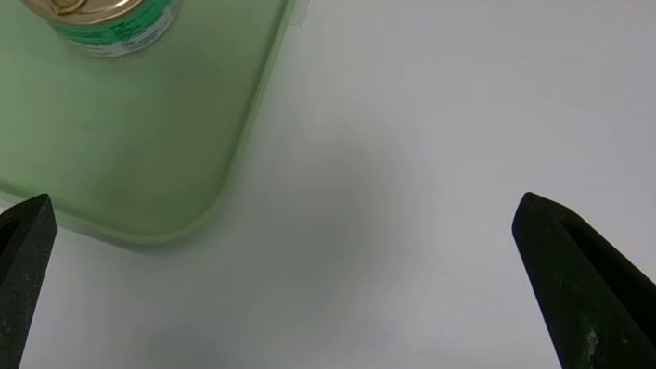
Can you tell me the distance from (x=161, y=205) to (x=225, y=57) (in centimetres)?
6.8

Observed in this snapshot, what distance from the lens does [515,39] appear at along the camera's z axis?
267 millimetres

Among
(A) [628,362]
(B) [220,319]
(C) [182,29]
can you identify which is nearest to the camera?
(A) [628,362]

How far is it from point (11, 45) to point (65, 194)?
0.07 metres

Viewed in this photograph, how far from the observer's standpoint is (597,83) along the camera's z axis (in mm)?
265

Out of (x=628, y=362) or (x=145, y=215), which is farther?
(x=145, y=215)

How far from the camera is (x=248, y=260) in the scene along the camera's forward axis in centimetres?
23.9

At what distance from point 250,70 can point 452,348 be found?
0.14 meters

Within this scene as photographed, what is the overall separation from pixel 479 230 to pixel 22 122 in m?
0.19

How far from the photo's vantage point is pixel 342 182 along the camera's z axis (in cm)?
24.9

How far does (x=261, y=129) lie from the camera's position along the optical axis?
25.1 cm

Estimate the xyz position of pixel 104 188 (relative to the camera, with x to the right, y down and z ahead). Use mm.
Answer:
(-93, 1, 240)

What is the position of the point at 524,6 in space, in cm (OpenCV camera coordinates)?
(7.9, -7.3, 27.0)

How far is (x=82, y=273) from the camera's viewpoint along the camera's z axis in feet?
0.76

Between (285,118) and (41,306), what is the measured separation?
5.01 inches

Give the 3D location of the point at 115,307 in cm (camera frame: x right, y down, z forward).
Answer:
(-8.6, 5.0, 23.1)

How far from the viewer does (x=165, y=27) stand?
0.25 metres

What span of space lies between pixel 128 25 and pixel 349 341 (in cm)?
14.9

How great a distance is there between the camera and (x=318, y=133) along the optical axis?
253 mm

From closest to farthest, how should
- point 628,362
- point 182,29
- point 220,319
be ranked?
point 628,362
point 220,319
point 182,29

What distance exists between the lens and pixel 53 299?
0.23m

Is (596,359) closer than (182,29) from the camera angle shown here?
Yes
